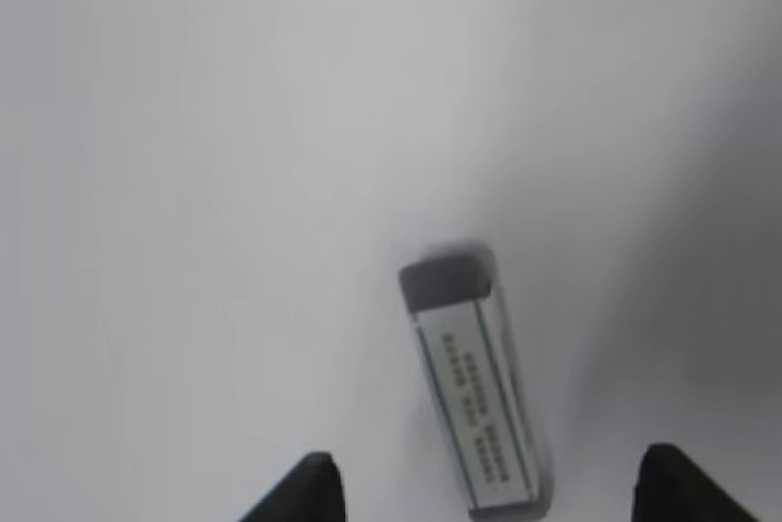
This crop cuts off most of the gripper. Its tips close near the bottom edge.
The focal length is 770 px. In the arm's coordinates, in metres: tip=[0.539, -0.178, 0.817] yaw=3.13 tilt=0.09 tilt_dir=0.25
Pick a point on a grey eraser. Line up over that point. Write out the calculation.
Grey eraser: pixel (472, 393)
Where the gripper would land: (501, 413)
Offset right in the picture ≈ -0.005 m
Offset up in the picture ≈ 0.004 m
Picture right, in the arm's axes = (cos(yaw), sin(yaw)) = (cos(3.13), sin(3.13)) = (-1.000, 0.012)
Picture up, in the arm's axes = (-sin(yaw), cos(yaw)) = (-0.012, -1.000)
Move = offset right × picture right + offset up × picture up = -0.005 × (-1.000, 0.012) + 0.004 × (-0.012, -1.000) = (0.005, -0.004) m
Goal = tip + move = (0.539, -0.178) + (0.005, -0.004) = (0.544, -0.182) m
Distance to move = √(0.005² + (-0.004)²) = 0.006 m
Lined up before the move (within 0.02 m)? 0.006 < 0.02, so yes
